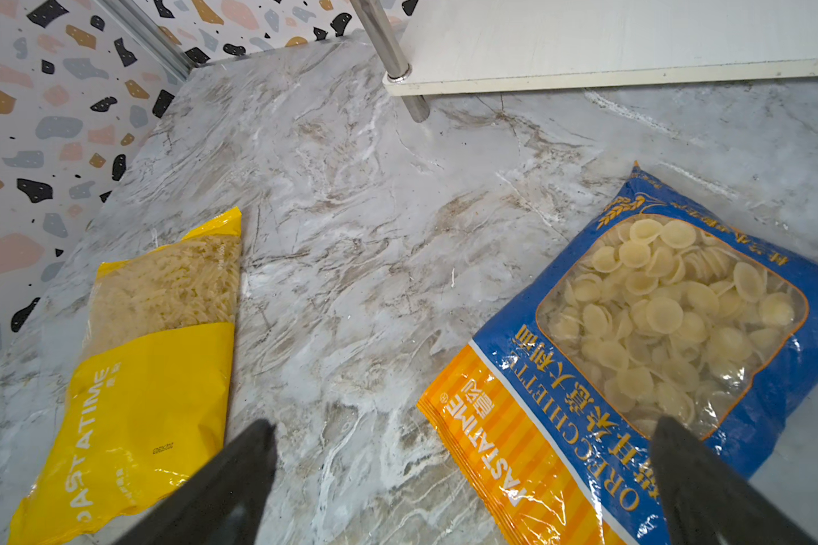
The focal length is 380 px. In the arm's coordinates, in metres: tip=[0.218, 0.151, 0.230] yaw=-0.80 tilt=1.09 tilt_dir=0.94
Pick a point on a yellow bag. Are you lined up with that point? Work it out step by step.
Yellow bag: at (145, 415)
Where the gripper would land, going straight down: (554, 473)
Offset right in the picture ≈ -0.349 m
Offset up in the picture ≈ 0.047 m
Picture right, in the arm's axes = (cos(yaw), sin(yaw)) = (cos(-0.80), sin(-0.80)) = (0.697, -0.717)
Picture up, in the arm's axes = (-sin(yaw), cos(yaw)) = (0.717, 0.697)
Move = offset right · picture right + offset up · picture up = -0.349 · (0.697, -0.717) + 0.047 · (0.717, 0.697) = (-0.210, 0.283) m
New position = tip + move = (0.218, 0.151) + (-0.210, 0.283) = (0.008, 0.434) m
Distance to move = √((-0.210)² + 0.283²) = 0.352 m
Lined up (within 0.02 m)? 0.352 ≥ 0.02, so no
